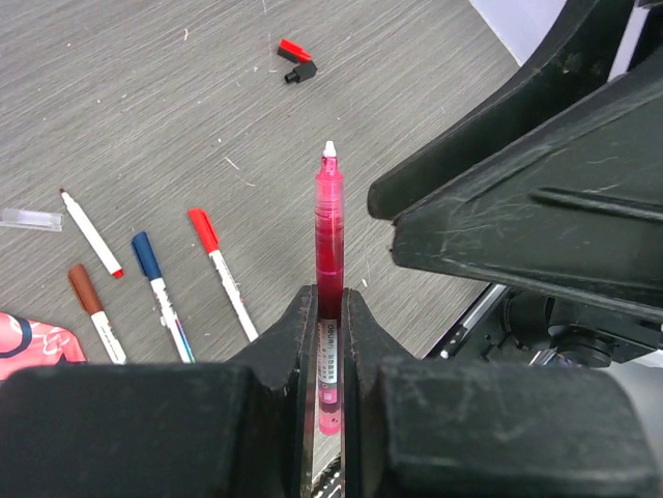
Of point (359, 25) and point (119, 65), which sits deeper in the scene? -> Point (359, 25) lies farther out.
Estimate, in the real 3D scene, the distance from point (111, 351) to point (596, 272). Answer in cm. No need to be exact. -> About 33cm, straight-line.
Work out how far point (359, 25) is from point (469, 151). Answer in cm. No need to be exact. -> I get 38cm.
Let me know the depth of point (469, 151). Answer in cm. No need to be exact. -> I'd say 14cm.
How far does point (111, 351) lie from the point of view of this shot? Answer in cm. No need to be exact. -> Somewhere near 32cm.
